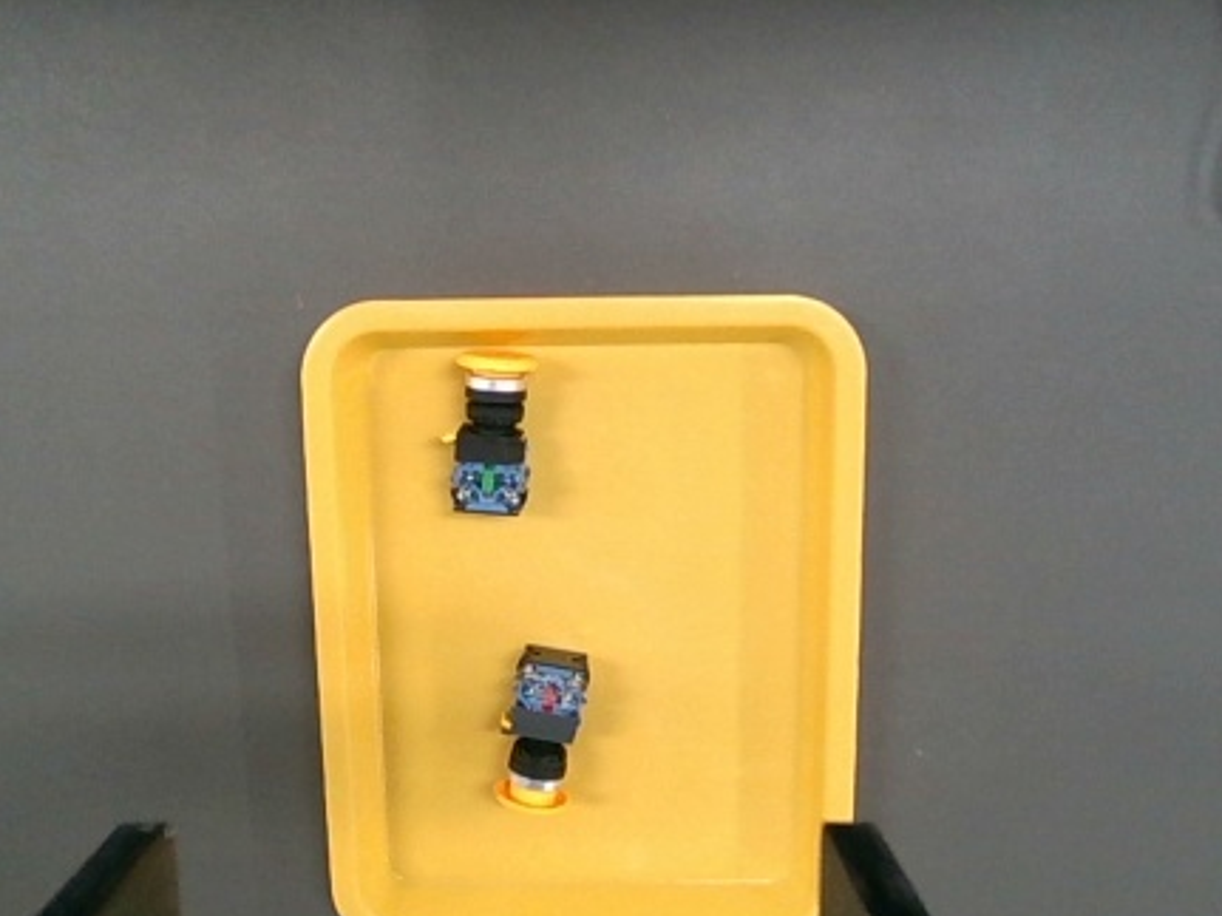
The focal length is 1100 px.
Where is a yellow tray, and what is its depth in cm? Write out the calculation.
Pixel: (684, 548)
Edges: (318, 623), (857, 623)
Size in pixels = 857 - 318 = 539 px
Actual size ≈ 26.3 cm
Distance = focal length * actual size / size in pixels = 1100 * 26.3 / 539 = 53.7 cm
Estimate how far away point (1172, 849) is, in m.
0.572
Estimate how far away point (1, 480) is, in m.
0.566
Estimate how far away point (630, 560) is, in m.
0.558
